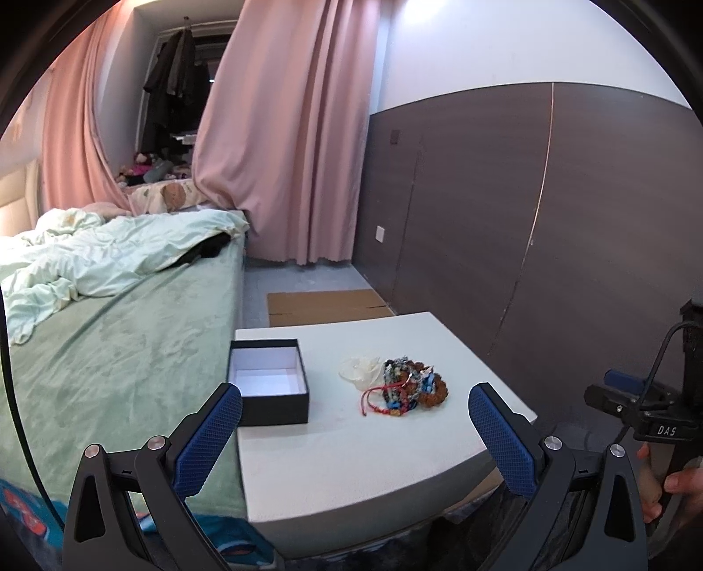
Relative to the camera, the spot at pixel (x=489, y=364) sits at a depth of 0.86 m.
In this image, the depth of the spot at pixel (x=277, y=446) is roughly 0.29 m.
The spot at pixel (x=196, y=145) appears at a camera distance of 1.22 m.
